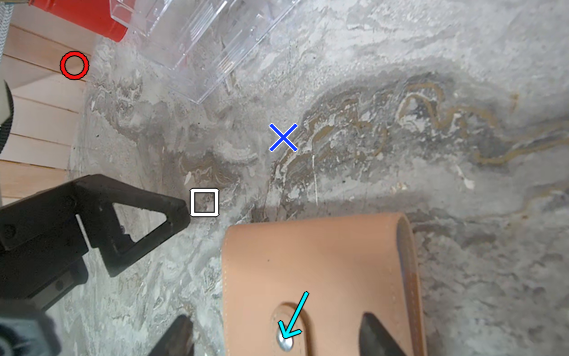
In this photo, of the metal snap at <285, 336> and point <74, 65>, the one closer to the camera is the metal snap at <285, 336>.
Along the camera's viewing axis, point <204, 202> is 24 cm out.
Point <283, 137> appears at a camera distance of 19 cm.
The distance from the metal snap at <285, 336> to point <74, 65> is 70 cm.
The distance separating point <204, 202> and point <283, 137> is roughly 9 cm.
